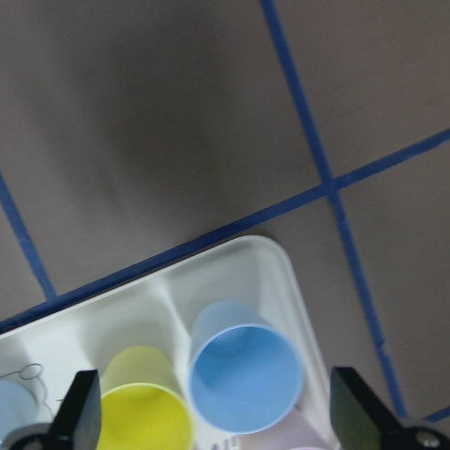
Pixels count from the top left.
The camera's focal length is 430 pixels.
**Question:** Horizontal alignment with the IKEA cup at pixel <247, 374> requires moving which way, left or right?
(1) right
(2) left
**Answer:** (1) right

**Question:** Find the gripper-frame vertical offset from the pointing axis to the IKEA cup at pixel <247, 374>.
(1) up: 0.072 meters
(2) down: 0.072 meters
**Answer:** (2) down: 0.072 meters

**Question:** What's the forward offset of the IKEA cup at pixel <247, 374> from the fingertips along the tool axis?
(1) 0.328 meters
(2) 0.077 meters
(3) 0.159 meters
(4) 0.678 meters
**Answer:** (3) 0.159 meters

